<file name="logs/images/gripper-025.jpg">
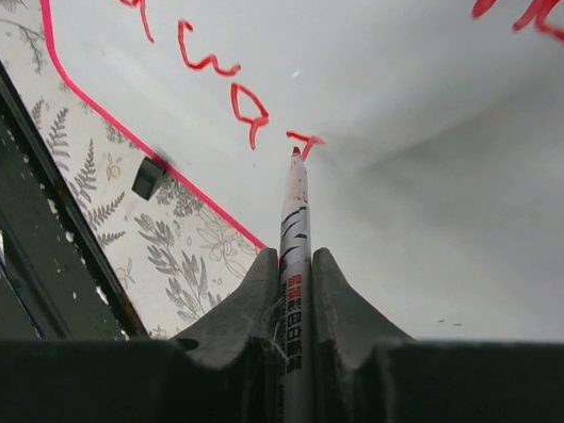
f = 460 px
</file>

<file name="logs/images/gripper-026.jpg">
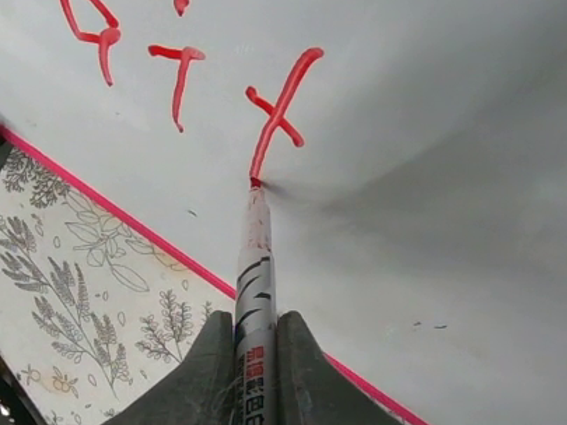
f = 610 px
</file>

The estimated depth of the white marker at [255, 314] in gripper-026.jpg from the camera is 5 in.
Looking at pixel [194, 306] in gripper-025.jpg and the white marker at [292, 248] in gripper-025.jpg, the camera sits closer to the white marker at [292, 248] in gripper-025.jpg.
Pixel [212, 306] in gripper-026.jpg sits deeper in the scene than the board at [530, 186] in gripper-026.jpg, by 6 in.
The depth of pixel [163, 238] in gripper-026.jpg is 10 in.
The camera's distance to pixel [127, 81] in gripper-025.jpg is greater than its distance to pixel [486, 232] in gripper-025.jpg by 3 in.
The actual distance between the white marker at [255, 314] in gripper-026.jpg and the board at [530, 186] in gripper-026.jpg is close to 3 in.
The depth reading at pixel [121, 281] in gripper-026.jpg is 11 in.
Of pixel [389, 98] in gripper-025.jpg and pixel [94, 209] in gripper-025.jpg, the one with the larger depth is pixel [94, 209] in gripper-025.jpg.
